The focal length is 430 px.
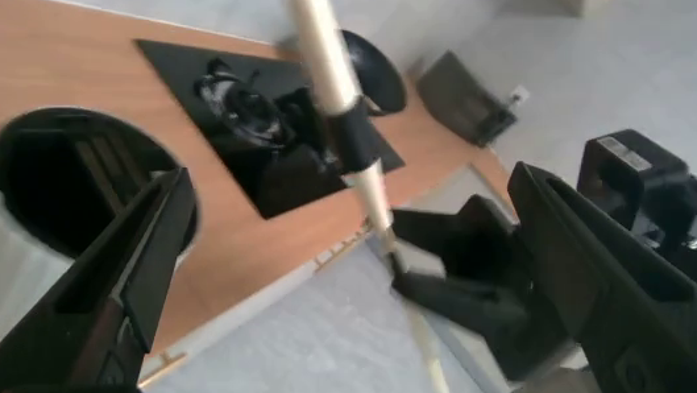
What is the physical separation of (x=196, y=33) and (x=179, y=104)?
221 millimetres

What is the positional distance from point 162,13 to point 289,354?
1.24 m

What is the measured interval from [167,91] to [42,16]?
20.9cm

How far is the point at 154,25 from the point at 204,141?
0.30m

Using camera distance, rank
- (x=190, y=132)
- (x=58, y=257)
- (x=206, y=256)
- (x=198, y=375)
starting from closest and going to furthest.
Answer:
(x=58, y=257) < (x=206, y=256) < (x=190, y=132) < (x=198, y=375)

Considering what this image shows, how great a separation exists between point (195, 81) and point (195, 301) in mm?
451

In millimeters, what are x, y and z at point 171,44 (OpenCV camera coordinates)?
(-336, -290, 790)

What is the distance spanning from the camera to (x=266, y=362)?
1496mm

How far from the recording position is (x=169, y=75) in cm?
74.2

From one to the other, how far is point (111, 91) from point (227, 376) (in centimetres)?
103.0

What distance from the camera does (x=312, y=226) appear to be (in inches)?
31.24

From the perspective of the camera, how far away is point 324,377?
1671 mm

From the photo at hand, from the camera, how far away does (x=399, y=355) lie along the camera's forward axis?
77.38 inches

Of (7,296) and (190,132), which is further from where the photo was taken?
(190,132)

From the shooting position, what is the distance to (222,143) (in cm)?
73.9

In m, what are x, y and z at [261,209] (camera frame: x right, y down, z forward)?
(-0.148, 0.021, 0.716)

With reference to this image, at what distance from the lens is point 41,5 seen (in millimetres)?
633

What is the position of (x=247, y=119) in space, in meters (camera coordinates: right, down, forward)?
(-0.196, -0.148, 0.813)

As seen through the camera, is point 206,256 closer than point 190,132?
Yes

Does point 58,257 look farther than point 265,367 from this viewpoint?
No

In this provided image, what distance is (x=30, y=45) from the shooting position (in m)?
0.57

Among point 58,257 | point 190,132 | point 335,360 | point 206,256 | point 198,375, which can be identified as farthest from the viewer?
point 335,360

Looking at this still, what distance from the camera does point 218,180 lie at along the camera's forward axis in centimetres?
67.6
